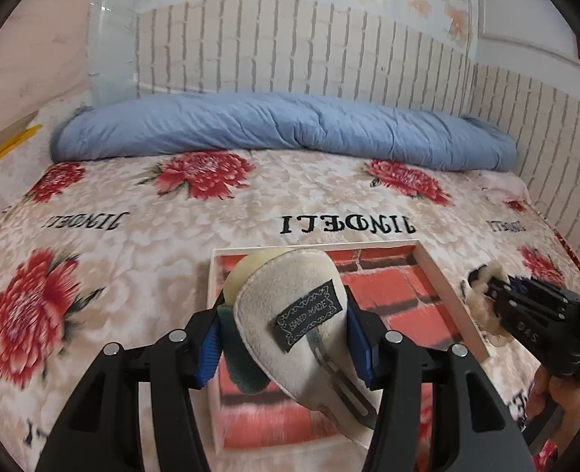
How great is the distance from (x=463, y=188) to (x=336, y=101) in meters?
0.573

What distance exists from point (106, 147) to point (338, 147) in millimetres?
761

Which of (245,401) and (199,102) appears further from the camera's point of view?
(199,102)

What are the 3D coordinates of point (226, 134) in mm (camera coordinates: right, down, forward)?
(-182, -293, 618)

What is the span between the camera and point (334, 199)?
1.598 ft

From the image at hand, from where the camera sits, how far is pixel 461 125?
72.5 centimetres

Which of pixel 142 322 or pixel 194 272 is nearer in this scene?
pixel 142 322

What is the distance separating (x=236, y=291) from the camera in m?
0.092

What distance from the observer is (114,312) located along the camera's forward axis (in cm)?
23.0

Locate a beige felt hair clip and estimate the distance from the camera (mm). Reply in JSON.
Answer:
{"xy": [285, 292], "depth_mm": 89}

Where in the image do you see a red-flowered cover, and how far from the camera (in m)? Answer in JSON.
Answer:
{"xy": [95, 227], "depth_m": 0.342}

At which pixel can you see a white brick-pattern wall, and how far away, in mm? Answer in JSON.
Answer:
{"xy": [285, 52], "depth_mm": 805}

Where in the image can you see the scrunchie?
[483,309]

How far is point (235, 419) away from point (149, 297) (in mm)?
186

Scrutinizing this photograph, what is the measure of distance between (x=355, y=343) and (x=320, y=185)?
0.479m

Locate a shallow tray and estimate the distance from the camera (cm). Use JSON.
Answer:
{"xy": [443, 284], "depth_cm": 30.1}

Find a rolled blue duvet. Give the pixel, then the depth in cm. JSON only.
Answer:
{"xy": [285, 128], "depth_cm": 64.0}

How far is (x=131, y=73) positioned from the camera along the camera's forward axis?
713 millimetres

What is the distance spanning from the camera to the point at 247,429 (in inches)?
6.37

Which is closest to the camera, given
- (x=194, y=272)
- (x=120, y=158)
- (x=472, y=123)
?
(x=194, y=272)

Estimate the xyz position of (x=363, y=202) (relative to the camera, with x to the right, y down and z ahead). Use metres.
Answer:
(0.158, -0.072, 0.488)

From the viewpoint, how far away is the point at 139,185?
0.476 metres

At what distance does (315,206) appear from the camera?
0.461 meters
